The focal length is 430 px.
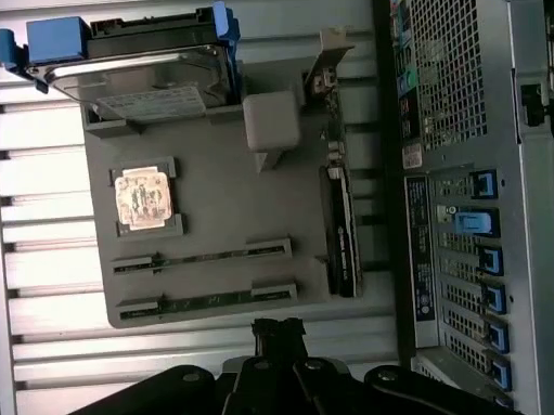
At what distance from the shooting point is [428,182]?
0.322m

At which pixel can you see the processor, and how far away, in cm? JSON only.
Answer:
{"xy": [142, 198], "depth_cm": 33.7}

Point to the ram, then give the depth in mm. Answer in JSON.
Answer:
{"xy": [205, 258], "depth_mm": 350}

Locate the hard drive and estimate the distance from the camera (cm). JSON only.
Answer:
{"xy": [145, 57], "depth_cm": 20.9}

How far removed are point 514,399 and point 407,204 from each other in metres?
0.167

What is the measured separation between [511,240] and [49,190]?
0.340 m

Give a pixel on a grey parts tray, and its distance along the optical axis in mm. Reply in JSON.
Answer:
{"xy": [239, 198], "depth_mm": 354}

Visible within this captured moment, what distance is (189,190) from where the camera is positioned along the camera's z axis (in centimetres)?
35.1

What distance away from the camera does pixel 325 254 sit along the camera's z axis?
356 millimetres

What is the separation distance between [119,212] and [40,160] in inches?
3.49

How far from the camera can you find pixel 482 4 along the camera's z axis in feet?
0.728

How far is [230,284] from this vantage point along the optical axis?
354mm

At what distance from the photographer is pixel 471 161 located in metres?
0.249

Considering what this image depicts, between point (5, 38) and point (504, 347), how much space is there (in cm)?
29.2

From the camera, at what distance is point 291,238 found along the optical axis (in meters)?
0.356

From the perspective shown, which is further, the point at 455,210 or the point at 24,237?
the point at 24,237

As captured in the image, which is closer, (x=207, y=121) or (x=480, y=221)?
(x=480, y=221)

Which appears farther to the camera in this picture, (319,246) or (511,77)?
(319,246)

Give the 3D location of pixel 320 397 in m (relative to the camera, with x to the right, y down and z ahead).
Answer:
(0.009, 0.041, 0.093)

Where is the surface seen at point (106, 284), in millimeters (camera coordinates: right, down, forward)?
(-142, 64, 351)

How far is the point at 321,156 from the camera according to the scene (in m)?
0.356
